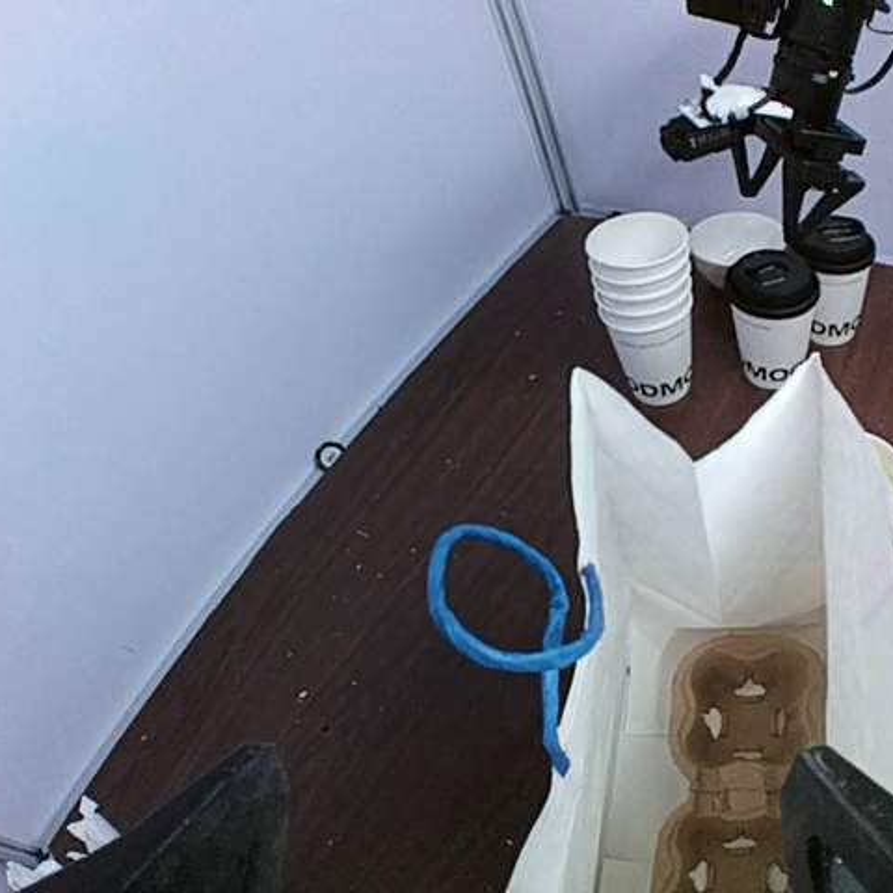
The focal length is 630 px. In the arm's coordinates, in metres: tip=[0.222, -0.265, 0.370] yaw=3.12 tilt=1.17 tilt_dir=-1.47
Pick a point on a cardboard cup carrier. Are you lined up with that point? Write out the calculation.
Cardboard cup carrier: at (737, 763)
Going straight down, the gripper lands at: (681, 884)
Error right in the image ≈ 0.046 m
Error up in the image ≈ 0.082 m
Image right, in the arm's axes = (cos(yaw), sin(yaw)) = (cos(3.12), sin(3.12)) = (-1.000, 0.022)
Image up, in the arm's axes = (-sin(yaw), cos(yaw)) = (-0.022, -1.000)
Move = error right × image right + error up × image up = 0.046 × (-1.000, 0.022) + 0.082 × (-0.022, -1.000) = (-0.048, -0.081) m
New position = tip + move = (0.222, -0.265) + (-0.048, -0.081) = (0.174, -0.346) m
Length of the move = √((-0.048)² + (-0.081)²) = 0.094 m
Lined up (within 0.02 m)? 0.094 ≥ 0.02, so no
